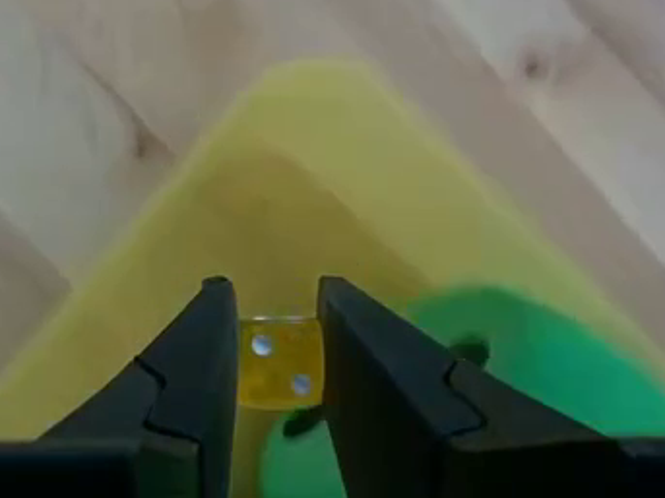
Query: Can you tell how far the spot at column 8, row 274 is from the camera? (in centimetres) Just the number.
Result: 16.5
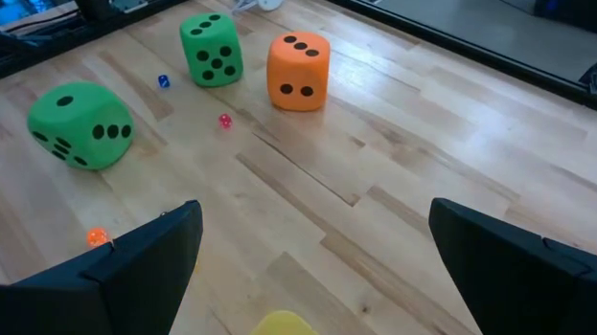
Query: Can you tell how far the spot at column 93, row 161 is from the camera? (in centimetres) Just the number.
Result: 36.9
